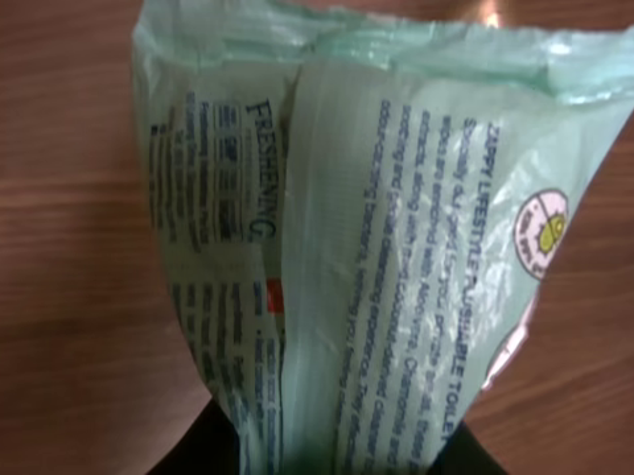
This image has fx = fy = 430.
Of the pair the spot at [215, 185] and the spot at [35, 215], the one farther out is the spot at [35, 215].
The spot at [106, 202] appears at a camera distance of 21.6 cm.
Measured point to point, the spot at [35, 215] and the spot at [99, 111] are 6.0 cm apart.
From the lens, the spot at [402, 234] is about 6.1 cm away.
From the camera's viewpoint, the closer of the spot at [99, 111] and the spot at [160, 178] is the spot at [160, 178].
